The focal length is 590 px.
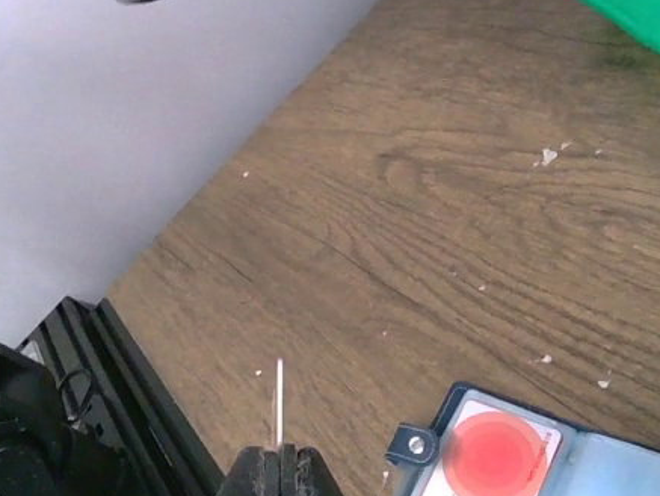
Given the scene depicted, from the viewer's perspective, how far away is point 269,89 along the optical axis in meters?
0.760

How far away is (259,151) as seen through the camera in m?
0.660

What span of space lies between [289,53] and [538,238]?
1.530 feet

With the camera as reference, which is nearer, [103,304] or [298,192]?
[298,192]

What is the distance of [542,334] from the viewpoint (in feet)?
1.187

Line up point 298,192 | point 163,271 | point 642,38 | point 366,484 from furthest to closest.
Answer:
point 163,271
point 298,192
point 642,38
point 366,484

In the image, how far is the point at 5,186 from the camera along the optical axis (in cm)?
61.4

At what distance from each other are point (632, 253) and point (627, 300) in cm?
3.2

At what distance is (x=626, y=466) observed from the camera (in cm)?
28.4

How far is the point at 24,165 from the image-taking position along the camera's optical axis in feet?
2.029

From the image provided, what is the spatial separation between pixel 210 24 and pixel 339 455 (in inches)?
20.46

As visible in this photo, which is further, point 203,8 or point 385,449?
point 203,8

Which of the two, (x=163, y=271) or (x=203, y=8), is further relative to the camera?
(x=203, y=8)

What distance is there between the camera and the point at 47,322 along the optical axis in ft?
2.220

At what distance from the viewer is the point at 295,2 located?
738mm

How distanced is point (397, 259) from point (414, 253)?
0.045 feet

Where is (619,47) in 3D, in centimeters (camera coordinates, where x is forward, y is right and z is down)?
(47.6, 21.9, -15.2)

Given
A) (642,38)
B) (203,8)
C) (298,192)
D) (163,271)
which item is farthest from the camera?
(203,8)

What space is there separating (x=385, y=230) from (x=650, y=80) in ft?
0.694

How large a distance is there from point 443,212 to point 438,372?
0.444ft

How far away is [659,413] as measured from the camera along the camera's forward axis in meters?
0.306

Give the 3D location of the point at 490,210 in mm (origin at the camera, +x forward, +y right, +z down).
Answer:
(441, 114, -26)

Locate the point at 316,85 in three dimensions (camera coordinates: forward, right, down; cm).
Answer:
(68.2, -1.7, -18.5)
